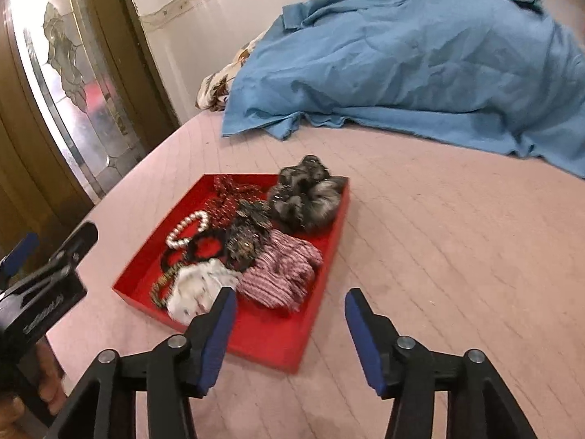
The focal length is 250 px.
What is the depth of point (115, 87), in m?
0.75
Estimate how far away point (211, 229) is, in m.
0.31
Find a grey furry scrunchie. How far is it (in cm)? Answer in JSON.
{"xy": [307, 199], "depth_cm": 28.4}
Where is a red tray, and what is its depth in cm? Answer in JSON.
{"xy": [262, 338], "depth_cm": 21.5}
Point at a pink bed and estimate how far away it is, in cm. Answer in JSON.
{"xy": [458, 252], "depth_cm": 23.5}
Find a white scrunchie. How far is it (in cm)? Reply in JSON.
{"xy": [199, 289], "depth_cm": 21.4}
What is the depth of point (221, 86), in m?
0.64
